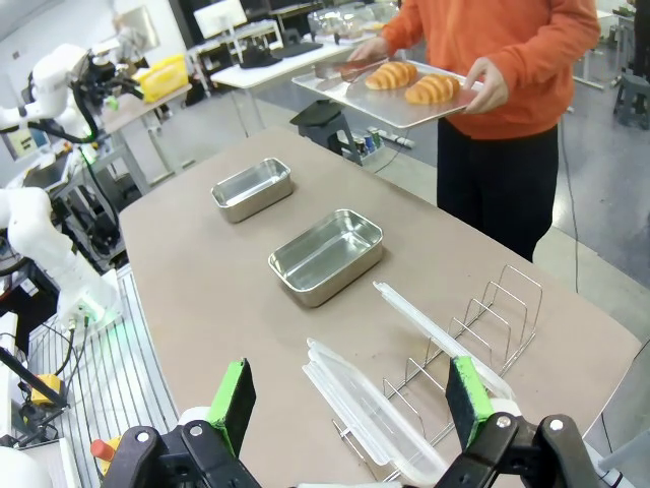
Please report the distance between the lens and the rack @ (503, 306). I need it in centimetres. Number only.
47.2
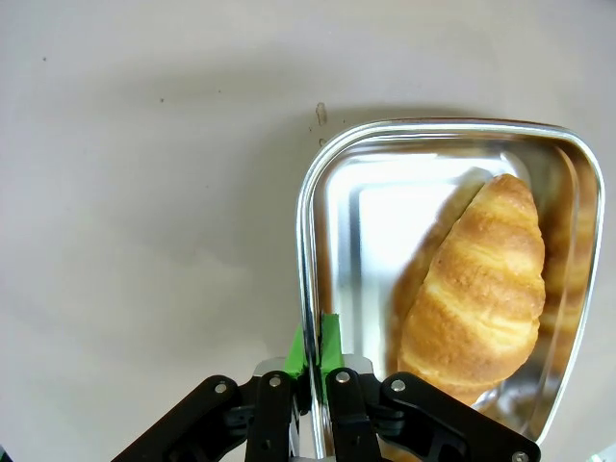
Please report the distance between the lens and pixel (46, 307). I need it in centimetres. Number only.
15.8
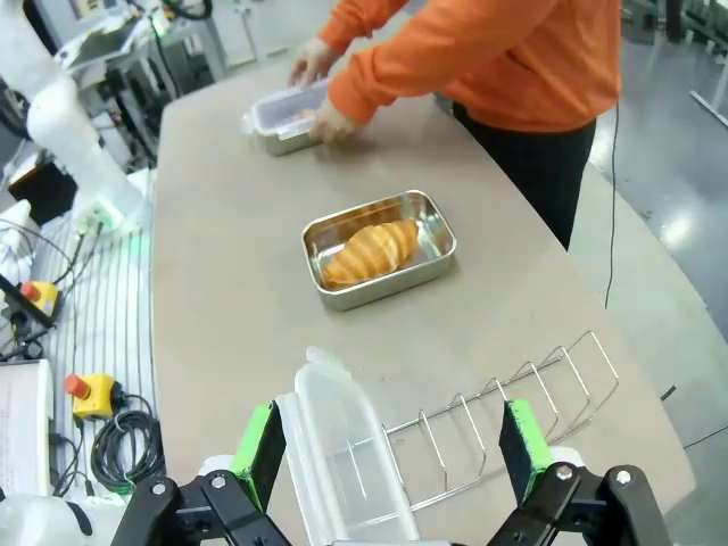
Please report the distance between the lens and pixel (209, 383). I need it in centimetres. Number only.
51.3
